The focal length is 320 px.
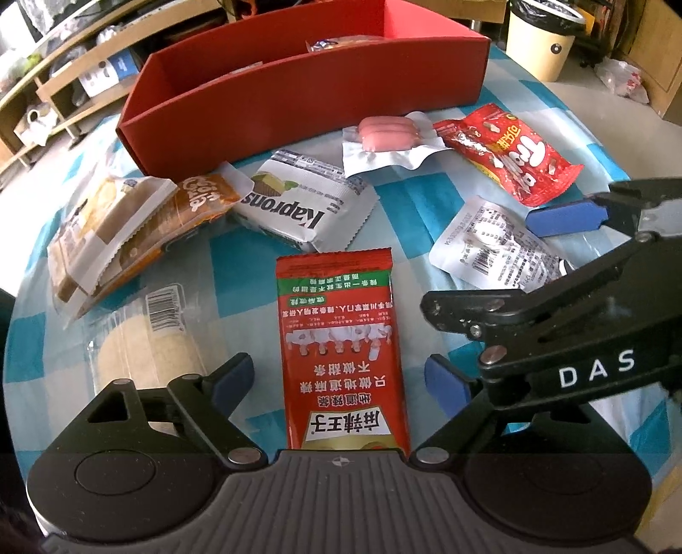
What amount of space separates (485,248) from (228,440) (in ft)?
0.522

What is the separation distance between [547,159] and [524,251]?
0.274 feet

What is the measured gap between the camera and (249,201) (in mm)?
176

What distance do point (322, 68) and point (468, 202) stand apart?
129 millimetres

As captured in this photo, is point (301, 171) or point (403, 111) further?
point (403, 111)

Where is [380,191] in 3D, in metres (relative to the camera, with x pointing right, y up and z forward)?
(0.025, 0.062, 0.194)

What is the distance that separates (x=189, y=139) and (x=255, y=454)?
0.653 ft

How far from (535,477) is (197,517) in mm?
64

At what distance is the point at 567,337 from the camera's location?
0.189ft

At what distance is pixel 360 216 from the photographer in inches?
7.10

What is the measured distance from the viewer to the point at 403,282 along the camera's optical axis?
16.9 centimetres

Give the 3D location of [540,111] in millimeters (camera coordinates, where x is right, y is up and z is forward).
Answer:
(195, 174, 231)

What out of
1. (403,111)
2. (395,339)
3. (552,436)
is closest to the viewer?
(552,436)

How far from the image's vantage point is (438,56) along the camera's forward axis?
0.180 m

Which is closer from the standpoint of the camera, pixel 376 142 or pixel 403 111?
pixel 376 142

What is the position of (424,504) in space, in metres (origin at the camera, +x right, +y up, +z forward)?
(0.015, -0.038, 0.045)

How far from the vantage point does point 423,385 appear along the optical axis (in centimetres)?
14.8

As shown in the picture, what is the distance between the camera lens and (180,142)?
179 millimetres

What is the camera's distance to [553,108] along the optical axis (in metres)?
0.232

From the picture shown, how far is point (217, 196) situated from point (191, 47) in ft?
0.805

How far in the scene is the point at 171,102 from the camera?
0.492ft

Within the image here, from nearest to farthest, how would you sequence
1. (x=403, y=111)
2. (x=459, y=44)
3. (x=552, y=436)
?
(x=552, y=436) < (x=459, y=44) < (x=403, y=111)

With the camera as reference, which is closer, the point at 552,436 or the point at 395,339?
the point at 552,436
